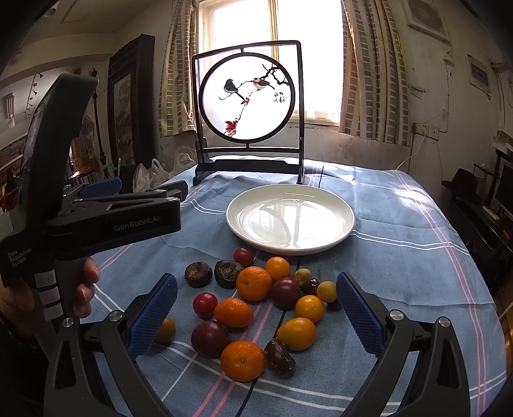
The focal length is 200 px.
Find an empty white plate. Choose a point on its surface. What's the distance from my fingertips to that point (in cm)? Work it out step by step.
Where the fingertips would meet: pixel (259, 273), depth ≈ 12.9 cm
Empty white plate: pixel (290, 221), depth ≈ 40.1 cm
Ahead = object depth − fingertip depth = 40.1 − 12.9 = 27.2 cm
Right of the fingertips ≈ 6.6 cm
Down from the fingertips ≈ -3.0 cm
Total distance = √(ahead² + right² + down²) = √(27.2² + 6.6² + (-3.0)²) = 28.1 cm
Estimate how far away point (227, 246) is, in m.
0.344
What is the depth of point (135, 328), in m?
0.061
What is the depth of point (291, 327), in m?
0.178
